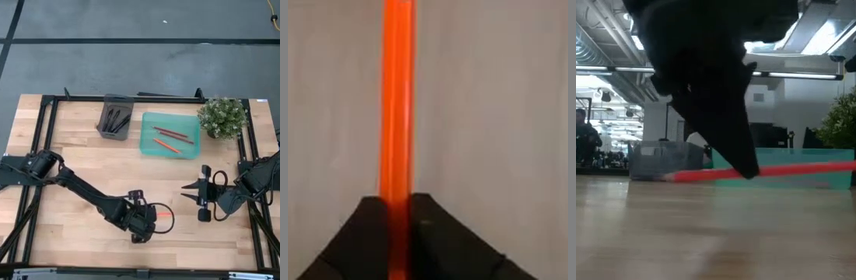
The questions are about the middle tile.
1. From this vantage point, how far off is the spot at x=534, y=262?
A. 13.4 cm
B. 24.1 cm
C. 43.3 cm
A
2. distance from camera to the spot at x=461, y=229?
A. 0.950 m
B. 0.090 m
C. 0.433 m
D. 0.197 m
B
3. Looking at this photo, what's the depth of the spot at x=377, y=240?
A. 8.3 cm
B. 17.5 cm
A
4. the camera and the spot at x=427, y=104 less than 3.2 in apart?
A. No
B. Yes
A
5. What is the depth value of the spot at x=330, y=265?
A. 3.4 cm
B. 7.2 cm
B
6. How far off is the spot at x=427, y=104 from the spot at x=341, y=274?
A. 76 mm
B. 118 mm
A
